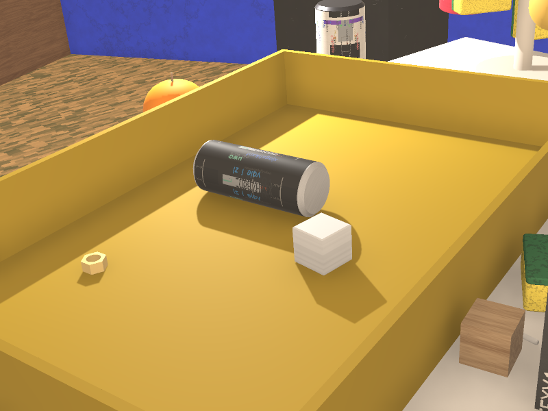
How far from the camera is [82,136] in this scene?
9.285 feet

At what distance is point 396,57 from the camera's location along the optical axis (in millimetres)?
1928

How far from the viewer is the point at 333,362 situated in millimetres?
518

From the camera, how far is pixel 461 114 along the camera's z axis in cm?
86.0

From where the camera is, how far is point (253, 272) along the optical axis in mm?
629

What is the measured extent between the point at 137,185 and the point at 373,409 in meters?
0.441

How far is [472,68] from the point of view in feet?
3.591

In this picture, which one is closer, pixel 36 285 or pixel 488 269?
pixel 488 269

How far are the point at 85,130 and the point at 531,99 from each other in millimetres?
2318

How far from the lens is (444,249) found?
64.1 centimetres

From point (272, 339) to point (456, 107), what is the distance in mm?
432

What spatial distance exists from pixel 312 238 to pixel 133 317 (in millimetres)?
155

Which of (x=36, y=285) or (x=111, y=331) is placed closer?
(x=111, y=331)

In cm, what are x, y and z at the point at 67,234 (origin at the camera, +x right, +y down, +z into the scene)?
(-19.7, 2.8, 71.4)

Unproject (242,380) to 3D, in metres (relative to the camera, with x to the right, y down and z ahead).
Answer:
(-0.021, 0.119, 0.508)

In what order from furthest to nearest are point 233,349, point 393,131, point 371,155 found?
point 393,131, point 371,155, point 233,349

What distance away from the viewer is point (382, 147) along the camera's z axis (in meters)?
0.848
